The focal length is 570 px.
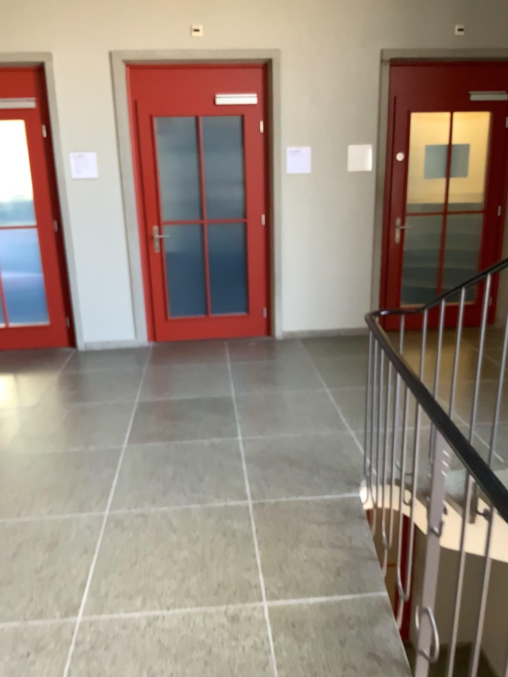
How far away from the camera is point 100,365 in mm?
4770

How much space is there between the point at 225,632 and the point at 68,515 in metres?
1.04

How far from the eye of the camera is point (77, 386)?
430cm

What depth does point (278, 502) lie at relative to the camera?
9.12 feet

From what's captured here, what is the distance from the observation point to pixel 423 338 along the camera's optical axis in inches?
128

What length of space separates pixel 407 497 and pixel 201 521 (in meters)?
1.04

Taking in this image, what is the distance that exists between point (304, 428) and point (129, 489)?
45.9 inches

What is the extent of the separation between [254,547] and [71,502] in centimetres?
96

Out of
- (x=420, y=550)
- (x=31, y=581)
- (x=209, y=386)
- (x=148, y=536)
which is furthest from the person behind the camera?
(x=209, y=386)

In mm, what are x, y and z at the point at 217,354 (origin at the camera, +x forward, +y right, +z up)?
(4973, -312, -202)

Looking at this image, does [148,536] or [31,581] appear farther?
[148,536]

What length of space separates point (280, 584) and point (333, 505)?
0.60 metres

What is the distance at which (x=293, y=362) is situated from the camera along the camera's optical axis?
15.5ft

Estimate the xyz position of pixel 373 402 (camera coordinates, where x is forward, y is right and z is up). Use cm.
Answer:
(236, 49, -29)

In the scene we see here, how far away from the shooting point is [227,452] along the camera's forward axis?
3283mm

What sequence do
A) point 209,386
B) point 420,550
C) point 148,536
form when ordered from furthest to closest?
point 209,386, point 148,536, point 420,550

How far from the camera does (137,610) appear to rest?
2.13m

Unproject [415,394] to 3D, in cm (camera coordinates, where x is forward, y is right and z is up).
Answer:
(179, 51, -20)

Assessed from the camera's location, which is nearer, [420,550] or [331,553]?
[420,550]

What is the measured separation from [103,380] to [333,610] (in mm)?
2794

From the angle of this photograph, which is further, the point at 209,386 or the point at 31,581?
the point at 209,386

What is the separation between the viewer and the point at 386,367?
2.32 meters

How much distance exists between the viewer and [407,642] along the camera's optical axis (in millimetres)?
1933
